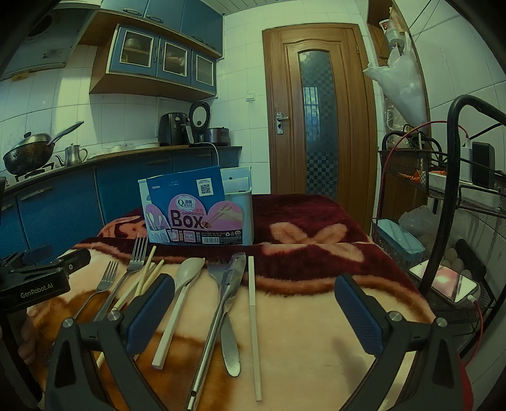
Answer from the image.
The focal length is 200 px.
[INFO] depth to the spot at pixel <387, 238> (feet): 1.3
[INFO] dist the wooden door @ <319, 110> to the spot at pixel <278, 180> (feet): 2.2
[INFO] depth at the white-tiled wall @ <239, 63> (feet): 4.4
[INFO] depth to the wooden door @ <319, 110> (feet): 4.1
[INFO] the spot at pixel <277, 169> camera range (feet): 5.0
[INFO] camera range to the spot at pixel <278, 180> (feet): 5.1
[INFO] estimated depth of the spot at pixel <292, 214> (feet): 1.3
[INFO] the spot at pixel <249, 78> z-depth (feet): 4.5
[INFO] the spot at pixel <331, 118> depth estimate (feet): 4.1
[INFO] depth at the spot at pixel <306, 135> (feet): 4.4
